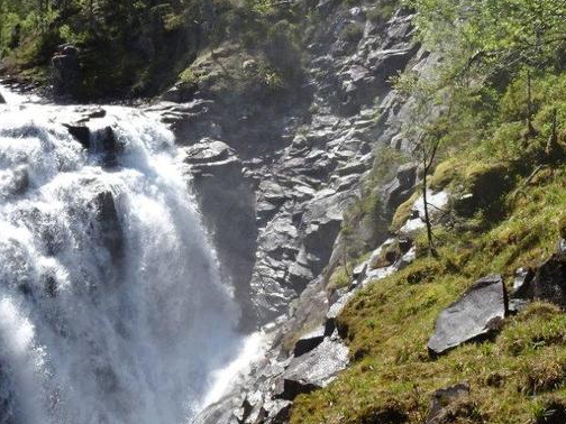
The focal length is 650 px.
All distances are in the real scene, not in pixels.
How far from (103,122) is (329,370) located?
90.8 feet

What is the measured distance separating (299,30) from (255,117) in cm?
1017

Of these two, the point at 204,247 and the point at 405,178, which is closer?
the point at 405,178

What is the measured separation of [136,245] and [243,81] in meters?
17.3

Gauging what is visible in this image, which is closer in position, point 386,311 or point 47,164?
point 386,311

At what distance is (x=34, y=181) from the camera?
31935 mm

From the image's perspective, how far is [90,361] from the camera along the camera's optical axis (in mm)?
27839

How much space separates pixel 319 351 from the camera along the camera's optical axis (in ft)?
50.0

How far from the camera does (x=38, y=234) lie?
29.5m

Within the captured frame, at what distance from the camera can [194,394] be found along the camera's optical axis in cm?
2950

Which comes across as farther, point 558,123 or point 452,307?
point 558,123

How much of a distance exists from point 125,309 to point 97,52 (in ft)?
103

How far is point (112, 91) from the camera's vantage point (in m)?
52.6

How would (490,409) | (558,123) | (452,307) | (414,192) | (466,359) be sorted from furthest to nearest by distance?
(414,192) > (558,123) > (452,307) > (466,359) > (490,409)

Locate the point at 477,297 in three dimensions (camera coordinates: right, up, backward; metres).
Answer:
(3.49, -1.55, -11.74)

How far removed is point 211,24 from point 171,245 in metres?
25.0

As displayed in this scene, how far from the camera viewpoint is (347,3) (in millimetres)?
50369

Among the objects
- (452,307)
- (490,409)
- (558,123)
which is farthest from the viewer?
(558,123)

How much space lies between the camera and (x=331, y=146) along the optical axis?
1578 inches

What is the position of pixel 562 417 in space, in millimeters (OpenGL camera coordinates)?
(3112, -2303, -7283)

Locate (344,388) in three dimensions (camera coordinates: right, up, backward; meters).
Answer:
(1.02, -2.95, -10.85)

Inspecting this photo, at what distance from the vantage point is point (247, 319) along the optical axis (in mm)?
34677

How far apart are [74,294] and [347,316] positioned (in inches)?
663
